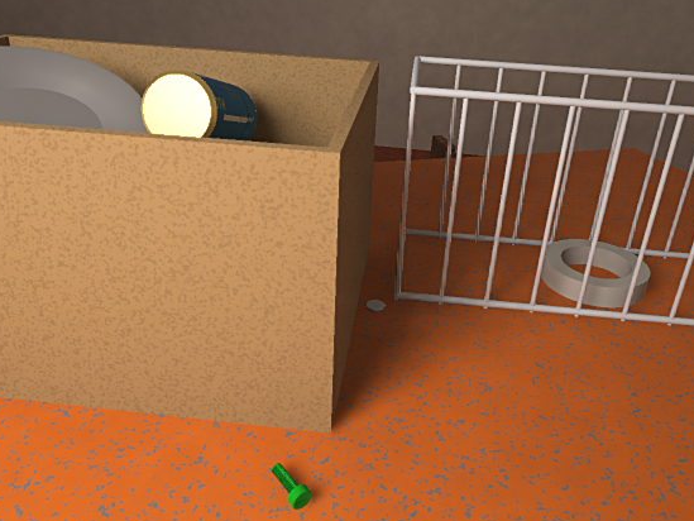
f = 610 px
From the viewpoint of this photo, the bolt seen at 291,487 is 40.7cm away.
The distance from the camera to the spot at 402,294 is 63.0cm.
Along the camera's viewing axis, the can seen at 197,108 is 50.6cm out.
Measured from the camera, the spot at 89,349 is 45.6cm away.
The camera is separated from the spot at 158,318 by 43.4cm.
